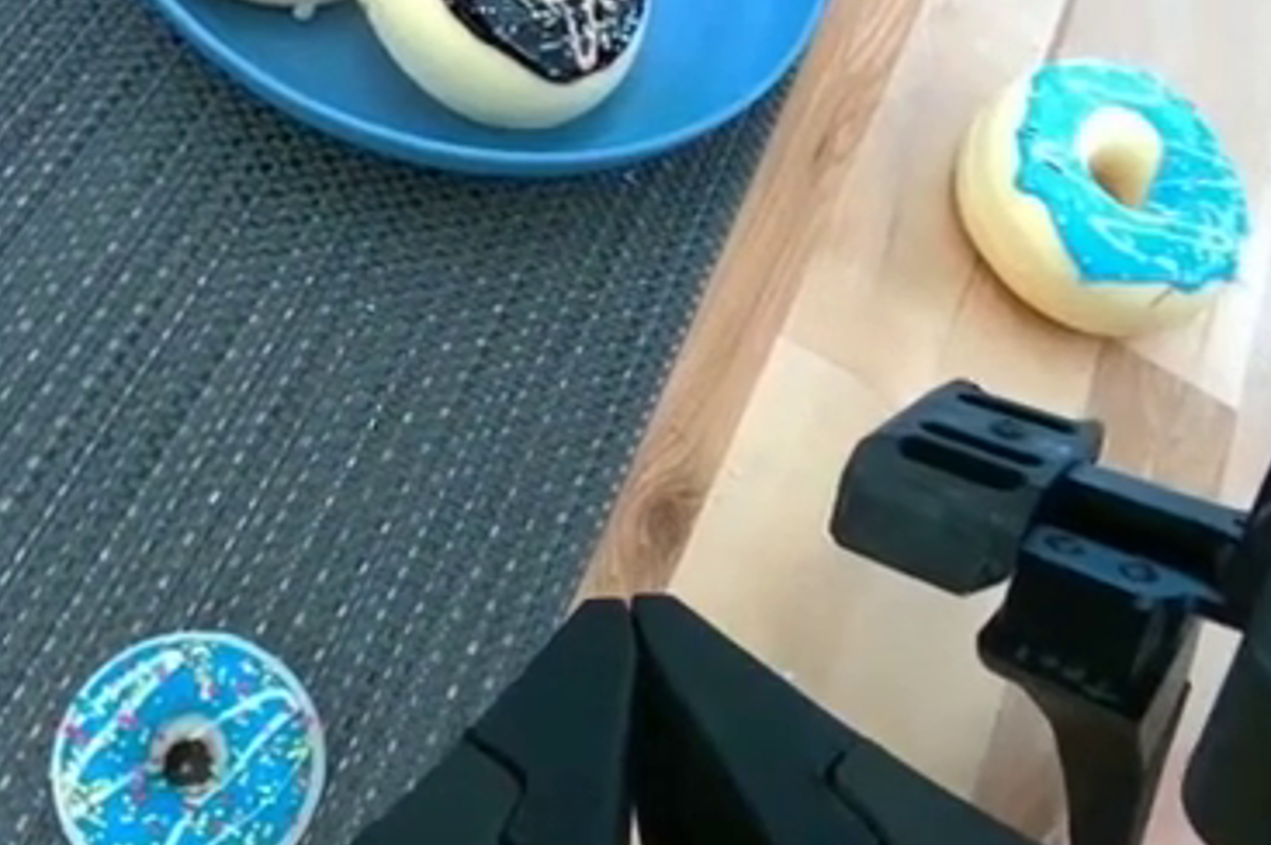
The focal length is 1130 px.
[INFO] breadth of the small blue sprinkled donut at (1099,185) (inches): 3.1
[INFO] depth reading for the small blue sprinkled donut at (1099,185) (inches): 12.4
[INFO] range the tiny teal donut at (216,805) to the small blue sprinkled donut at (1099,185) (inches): 11.0
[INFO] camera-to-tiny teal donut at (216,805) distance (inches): 8.1
